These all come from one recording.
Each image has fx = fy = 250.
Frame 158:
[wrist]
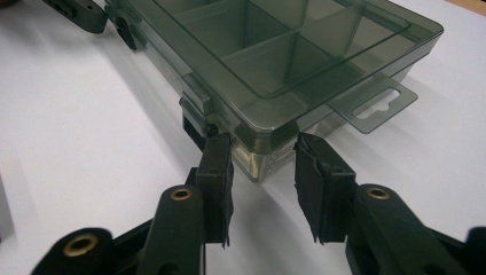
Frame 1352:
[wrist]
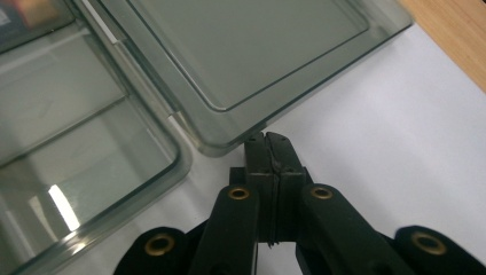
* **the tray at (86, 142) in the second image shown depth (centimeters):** 10.5
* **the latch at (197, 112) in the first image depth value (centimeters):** 10.0
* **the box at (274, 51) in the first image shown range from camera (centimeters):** 11.8
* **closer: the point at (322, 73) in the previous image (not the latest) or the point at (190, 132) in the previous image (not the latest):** point at (322, 73) in the previous image (not the latest)
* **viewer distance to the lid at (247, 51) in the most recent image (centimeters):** 12.3
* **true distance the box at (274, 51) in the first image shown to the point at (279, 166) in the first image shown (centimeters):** 5.8
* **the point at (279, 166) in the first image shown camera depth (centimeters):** 13.2
